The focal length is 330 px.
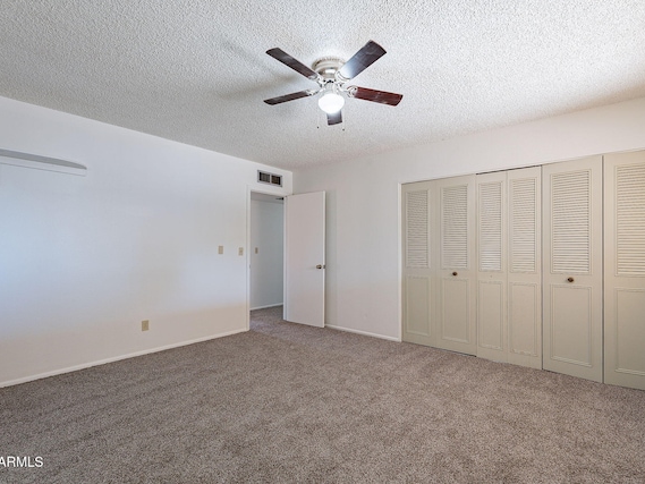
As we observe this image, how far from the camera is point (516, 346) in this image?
333 centimetres

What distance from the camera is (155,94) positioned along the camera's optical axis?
2687mm

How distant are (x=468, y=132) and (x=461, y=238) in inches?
45.7

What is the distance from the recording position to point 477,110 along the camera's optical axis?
117 inches

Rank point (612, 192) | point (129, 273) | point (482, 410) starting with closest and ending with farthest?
point (482, 410)
point (612, 192)
point (129, 273)

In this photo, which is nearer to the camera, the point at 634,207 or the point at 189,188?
the point at 634,207

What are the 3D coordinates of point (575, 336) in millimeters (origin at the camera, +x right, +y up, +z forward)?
(2332, -867, 3003)

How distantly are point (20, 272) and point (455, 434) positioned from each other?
3683 millimetres

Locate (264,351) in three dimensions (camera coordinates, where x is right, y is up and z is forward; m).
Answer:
(-0.66, -1.25, 3.72)

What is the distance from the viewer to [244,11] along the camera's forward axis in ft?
5.74

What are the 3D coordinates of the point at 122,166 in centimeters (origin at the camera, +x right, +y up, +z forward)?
(-212, 81, 349)

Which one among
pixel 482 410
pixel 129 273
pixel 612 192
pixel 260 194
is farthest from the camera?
pixel 260 194

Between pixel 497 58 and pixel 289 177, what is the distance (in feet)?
11.8

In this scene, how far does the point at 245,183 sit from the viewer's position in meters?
4.68

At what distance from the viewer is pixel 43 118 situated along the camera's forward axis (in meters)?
2.98

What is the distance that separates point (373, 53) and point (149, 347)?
12.0 ft

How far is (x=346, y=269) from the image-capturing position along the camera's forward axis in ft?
15.3

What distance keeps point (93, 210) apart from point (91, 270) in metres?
0.60

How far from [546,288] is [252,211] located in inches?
191

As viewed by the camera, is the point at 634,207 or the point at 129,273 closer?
the point at 634,207

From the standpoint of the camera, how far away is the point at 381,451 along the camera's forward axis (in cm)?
191

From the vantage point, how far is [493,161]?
11.3ft

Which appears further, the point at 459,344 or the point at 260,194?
the point at 260,194
